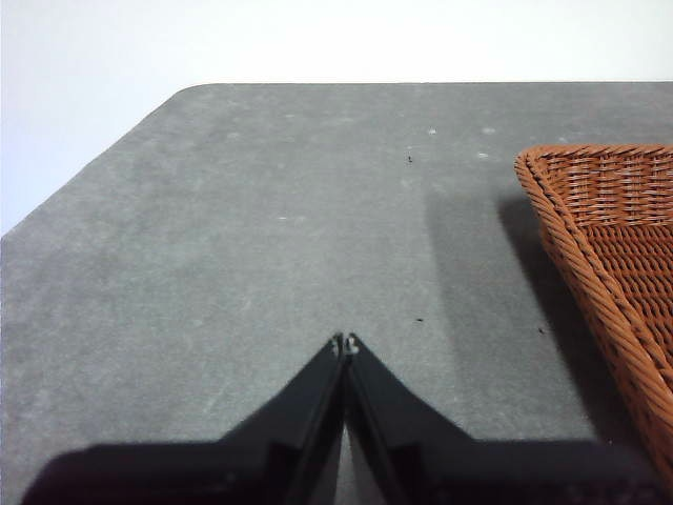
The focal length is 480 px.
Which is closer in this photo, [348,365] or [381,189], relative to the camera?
[348,365]

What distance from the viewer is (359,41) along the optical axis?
69.4 centimetres

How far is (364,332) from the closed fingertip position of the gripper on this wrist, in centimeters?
16.4

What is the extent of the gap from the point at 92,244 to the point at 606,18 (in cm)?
71.0

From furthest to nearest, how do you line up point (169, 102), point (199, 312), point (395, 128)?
point (169, 102) → point (395, 128) → point (199, 312)

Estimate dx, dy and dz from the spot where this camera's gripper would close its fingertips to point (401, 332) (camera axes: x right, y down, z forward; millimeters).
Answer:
(35, 22, 162)

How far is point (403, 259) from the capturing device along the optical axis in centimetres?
35.7

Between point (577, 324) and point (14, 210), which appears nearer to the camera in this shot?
point (577, 324)

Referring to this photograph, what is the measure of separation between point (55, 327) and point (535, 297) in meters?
0.31

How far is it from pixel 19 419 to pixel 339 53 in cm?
61.4

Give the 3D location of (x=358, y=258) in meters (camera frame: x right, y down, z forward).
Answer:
(0.010, 0.004, 0.359)

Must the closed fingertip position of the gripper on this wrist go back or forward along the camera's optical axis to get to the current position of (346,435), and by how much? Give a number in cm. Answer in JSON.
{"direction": "forward", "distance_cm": 10.2}

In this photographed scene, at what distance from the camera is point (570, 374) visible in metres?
0.27

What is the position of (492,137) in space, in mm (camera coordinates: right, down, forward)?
(169, -132, 546)

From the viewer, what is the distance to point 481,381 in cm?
26.3

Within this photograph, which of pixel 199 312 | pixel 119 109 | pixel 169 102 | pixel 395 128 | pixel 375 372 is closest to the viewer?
pixel 375 372

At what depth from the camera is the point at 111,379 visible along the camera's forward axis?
269 mm

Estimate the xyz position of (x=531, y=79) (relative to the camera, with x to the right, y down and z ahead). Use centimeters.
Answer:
(27.9, -26.0, 71.6)

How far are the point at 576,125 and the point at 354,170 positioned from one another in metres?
0.28

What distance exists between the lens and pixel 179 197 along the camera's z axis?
444 mm

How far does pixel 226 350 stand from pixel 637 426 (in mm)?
220

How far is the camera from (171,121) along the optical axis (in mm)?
619

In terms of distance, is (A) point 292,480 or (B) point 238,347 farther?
(B) point 238,347

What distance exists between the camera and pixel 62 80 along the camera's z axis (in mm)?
732

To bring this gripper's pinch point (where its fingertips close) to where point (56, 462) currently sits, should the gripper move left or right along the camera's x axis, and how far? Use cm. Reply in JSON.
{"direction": "left", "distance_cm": 3.3}

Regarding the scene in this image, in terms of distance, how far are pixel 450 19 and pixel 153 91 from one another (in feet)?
1.49

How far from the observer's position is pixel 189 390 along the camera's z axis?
0.857ft
